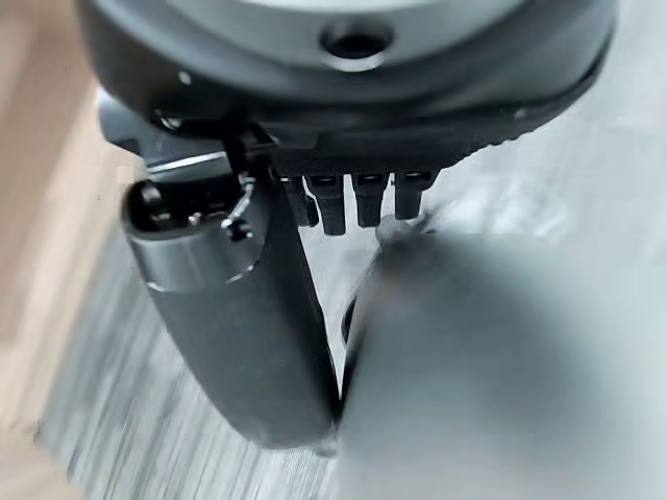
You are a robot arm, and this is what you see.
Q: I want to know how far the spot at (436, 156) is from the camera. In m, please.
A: 0.069 meters.
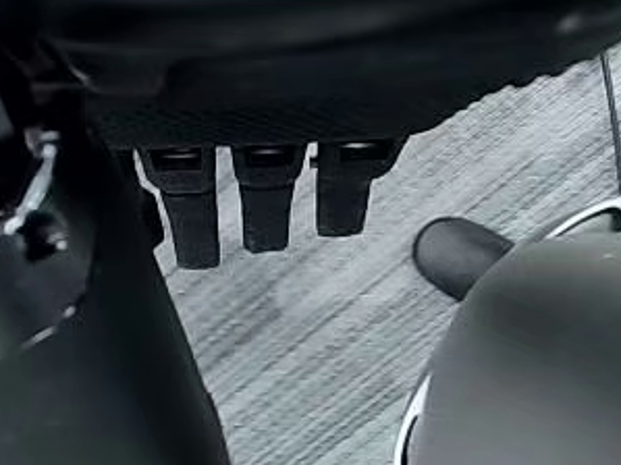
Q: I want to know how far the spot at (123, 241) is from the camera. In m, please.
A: 0.065 meters.
